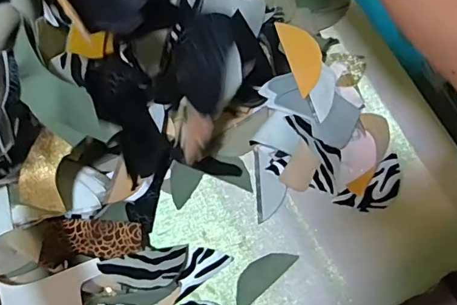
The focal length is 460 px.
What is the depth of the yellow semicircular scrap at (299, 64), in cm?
61.6
